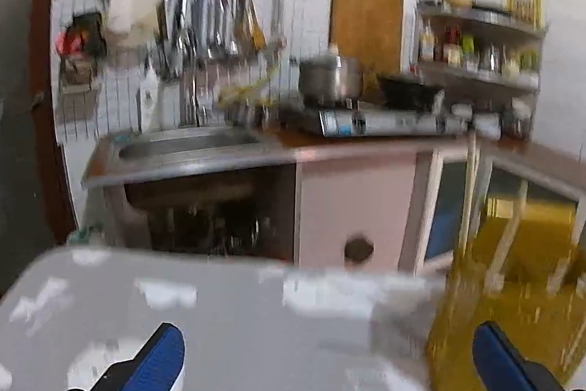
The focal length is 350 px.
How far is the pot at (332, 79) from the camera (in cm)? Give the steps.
True size ≈ 23.3 cm
Edge pixels: (298, 79), (362, 79)
Size in pixels = 362 - 298 = 64 px
Distance from the camera = focal length · true size / size in pixels = 350 · 23.3 / 64 = 127.4 cm
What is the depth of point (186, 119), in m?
1.300
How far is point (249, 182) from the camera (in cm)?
109.1
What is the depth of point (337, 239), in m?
1.312
